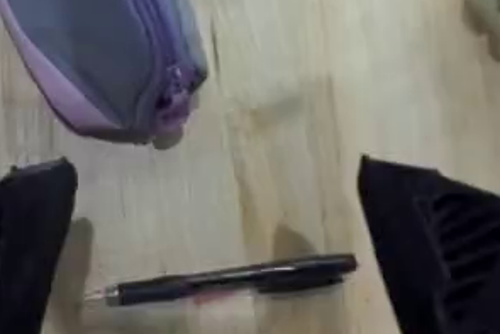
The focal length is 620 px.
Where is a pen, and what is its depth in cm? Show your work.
Location: (233, 278)
Edge pixels: (91, 303), (356, 266)
Size in the image = sqrt((356 - 91)^2 + (303 - 266)^2) = 268 px
Physical size ≈ 14.0 cm
Depth = focal length * physical size / size in the image = 620 * 14.0 / 268 = 32.4 cm
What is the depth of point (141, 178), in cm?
32.4
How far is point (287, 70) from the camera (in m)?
0.355
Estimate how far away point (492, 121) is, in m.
0.380
